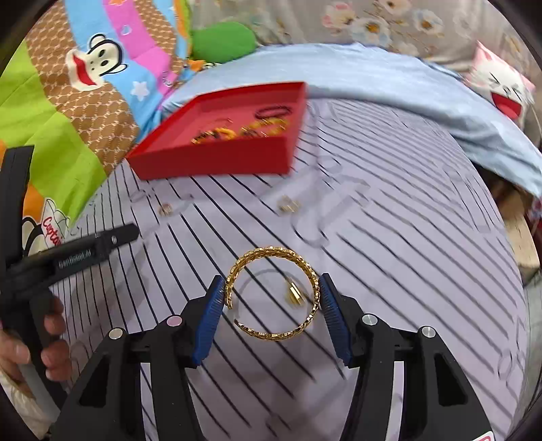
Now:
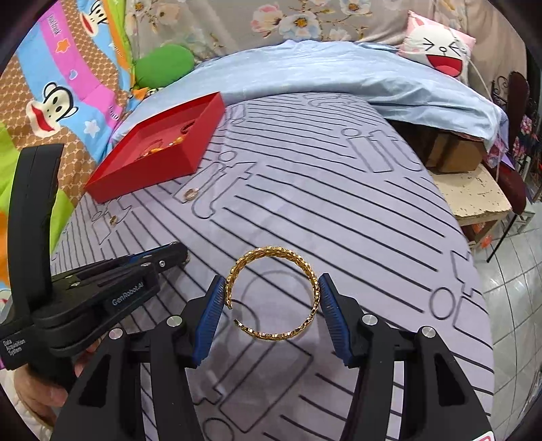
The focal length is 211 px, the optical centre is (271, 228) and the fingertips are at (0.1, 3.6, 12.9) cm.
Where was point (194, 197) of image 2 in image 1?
[292, 208]
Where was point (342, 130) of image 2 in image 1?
[443, 166]
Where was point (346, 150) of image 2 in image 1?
[446, 189]
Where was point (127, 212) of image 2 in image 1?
[187, 204]
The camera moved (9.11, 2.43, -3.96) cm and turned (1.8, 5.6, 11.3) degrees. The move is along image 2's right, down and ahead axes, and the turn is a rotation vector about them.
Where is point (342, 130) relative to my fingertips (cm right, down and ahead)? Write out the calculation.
Match in image 1: (443, 166)
Lens distortion: too large to triangulate
Depth by eye ≈ 26.7 cm
Right of the camera ≈ 10.1 cm
Down from the camera ≈ -14.0 cm
Offset = (right, down, depth) − fingertips = (10.1, -14.0, 26.7) − (0.1, 3.6, 12.9) = (10.0, -17.6, 13.8) cm
Between the fingers? no
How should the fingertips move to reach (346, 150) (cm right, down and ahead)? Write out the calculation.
Match in image 1: (446, 189)
Lens distortion: too large to triangulate
Depth by eye ≈ 23.7 cm
Right of the camera ≈ 9.3 cm
Down from the camera ≈ -9.7 cm
Offset = (right, down, depth) − fingertips = (9.3, -9.7, 23.7) − (0.1, 3.6, 12.9) = (9.2, -13.3, 10.8) cm
Between the fingers? no
